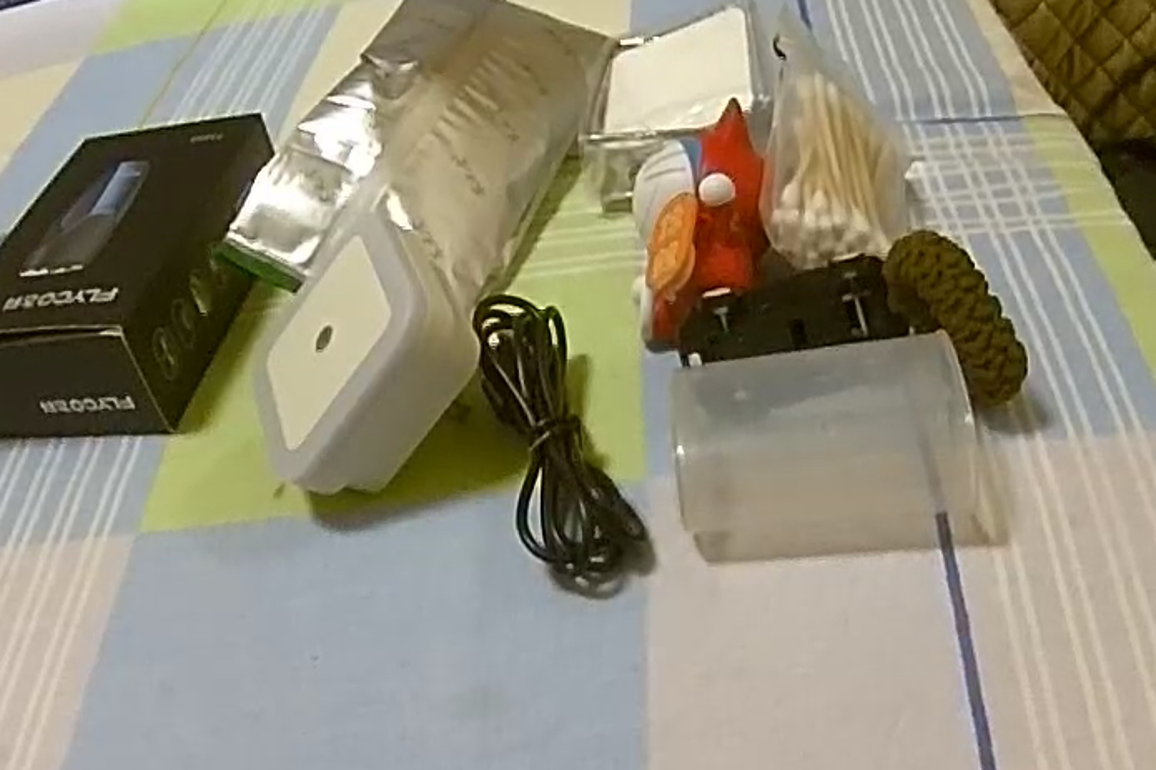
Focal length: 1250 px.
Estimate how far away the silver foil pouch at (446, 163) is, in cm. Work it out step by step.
True size ≈ 8.0 cm
Edge pixels: (327, 93), (532, 214)
Size in the image = √((532 - 327)² + (214 - 93)²) = 238 px
Distance = focal length · true size / size in the image = 1250 · 8.0 / 238 = 42.0 cm
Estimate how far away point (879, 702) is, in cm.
27.1
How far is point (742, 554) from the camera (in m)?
0.31
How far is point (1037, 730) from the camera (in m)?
0.26
